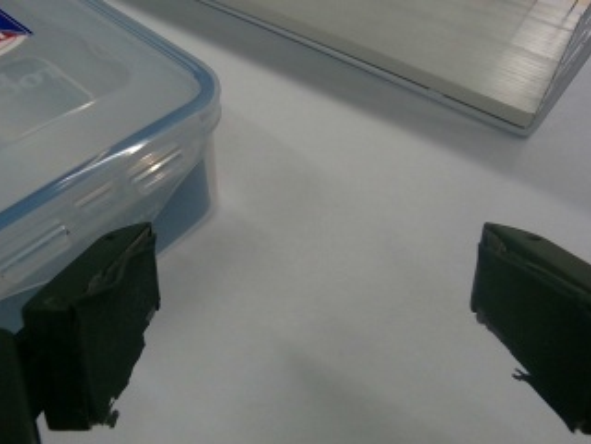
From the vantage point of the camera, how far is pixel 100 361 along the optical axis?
0.07 metres

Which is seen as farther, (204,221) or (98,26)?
(204,221)

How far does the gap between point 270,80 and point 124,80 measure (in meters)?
0.14

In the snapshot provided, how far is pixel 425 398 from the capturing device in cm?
15.1

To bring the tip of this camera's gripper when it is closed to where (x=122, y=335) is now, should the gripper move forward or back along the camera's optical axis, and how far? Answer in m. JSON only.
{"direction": "back", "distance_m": 0.037}

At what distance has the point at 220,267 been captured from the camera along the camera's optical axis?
17.8 centimetres

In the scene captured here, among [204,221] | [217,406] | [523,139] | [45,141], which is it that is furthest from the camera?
[523,139]

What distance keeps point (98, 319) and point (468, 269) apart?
0.533ft

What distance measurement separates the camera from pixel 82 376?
6.4 cm

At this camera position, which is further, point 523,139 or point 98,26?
point 523,139

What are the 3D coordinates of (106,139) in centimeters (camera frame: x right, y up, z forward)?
(-5.7, 2.5, 11.8)

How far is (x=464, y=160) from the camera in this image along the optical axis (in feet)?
0.74

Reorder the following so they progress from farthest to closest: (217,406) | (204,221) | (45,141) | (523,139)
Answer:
(523,139), (204,221), (217,406), (45,141)

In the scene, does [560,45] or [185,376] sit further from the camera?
[560,45]

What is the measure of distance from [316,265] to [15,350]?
132 millimetres

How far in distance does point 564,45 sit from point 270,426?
0.31 m

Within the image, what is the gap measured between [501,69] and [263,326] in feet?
0.72

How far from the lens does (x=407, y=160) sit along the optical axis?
0.732ft

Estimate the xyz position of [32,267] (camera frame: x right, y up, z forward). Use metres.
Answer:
(-0.071, -0.012, 0.105)

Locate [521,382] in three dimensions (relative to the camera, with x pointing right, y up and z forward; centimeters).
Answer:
(8.7, -6.1, 15.6)

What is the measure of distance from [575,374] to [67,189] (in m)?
0.12

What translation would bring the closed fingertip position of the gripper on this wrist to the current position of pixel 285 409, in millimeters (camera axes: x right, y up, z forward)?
(-8, -62, 33)

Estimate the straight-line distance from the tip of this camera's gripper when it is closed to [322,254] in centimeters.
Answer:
7.3

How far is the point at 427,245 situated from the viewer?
0.19 meters

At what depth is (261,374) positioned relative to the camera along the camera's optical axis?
0.15 metres

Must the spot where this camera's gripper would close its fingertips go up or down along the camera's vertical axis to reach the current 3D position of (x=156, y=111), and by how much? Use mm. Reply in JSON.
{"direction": "up", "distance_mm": 42}

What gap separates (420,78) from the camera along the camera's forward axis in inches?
9.87
